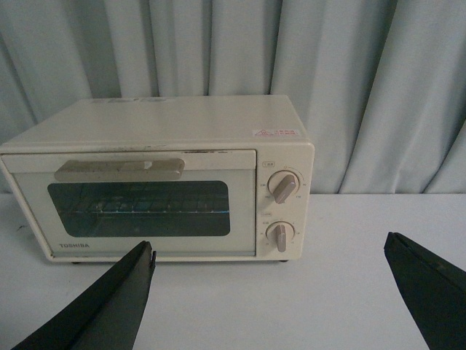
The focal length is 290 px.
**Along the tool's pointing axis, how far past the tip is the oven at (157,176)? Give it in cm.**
17.8

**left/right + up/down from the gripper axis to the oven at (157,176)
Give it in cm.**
8.5 left, 7.5 down

